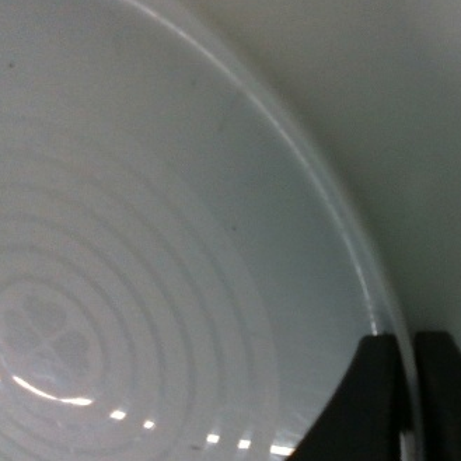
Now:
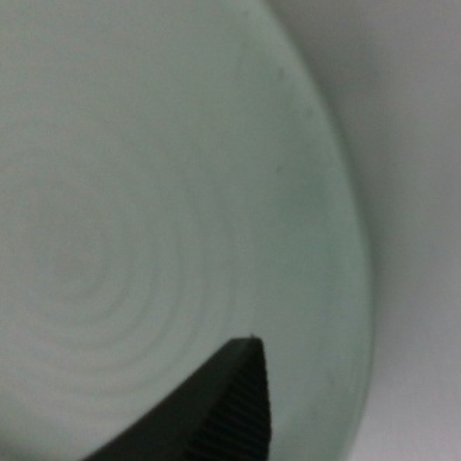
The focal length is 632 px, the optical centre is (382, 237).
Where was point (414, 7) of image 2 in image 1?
out of view
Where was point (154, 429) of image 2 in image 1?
on the gripper
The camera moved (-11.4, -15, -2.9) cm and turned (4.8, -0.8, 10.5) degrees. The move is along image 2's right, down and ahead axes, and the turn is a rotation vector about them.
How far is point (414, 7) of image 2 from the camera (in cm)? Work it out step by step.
Same point in image 1: out of view, so can't triangulate
Depth by eye ≈ 12.5 cm
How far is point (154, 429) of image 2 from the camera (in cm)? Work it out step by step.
Same point in image 1: it moves with the camera, so can't triangulate
Depth by eye ≈ 8.8 cm
